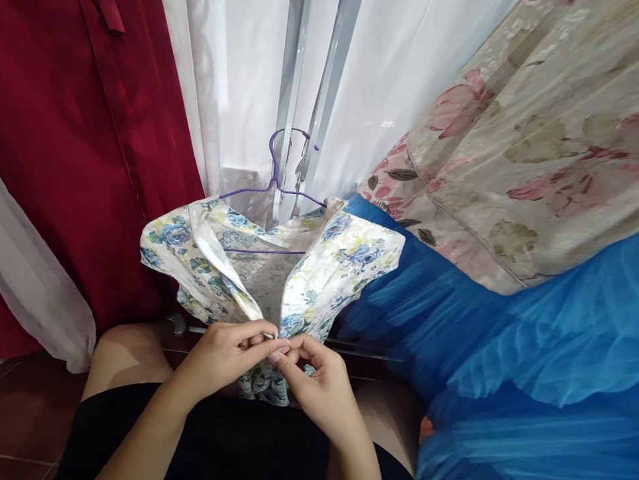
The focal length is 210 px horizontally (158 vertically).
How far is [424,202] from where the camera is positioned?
0.420 m

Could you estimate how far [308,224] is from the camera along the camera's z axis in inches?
13.25

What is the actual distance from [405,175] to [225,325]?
1.553 ft

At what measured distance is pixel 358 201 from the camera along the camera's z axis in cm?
52.3

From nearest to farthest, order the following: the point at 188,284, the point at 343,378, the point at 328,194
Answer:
the point at 343,378 → the point at 188,284 → the point at 328,194

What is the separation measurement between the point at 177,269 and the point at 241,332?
172mm

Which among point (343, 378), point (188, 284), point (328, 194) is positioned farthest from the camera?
point (328, 194)

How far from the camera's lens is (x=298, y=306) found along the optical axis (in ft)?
0.886

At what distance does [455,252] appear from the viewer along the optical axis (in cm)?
36.0

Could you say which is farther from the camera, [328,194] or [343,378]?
[328,194]

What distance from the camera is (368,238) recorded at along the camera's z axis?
326 millimetres

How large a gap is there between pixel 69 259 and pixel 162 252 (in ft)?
0.607

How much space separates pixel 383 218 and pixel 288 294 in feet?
1.126

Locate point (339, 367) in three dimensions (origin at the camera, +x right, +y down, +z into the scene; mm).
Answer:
(21, 191, 250)

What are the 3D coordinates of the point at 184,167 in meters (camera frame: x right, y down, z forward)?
(-0.302, -0.217, 0.430)

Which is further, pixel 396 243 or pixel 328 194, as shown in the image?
pixel 328 194

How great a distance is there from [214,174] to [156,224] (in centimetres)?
31.0

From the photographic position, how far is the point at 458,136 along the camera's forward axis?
1.376 feet

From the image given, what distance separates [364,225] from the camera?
32.3 centimetres

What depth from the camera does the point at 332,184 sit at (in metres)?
0.588

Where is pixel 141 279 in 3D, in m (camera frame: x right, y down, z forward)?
(-0.464, 0.136, 0.479)

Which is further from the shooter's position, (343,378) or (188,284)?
(188,284)

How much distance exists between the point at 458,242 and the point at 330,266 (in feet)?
0.662
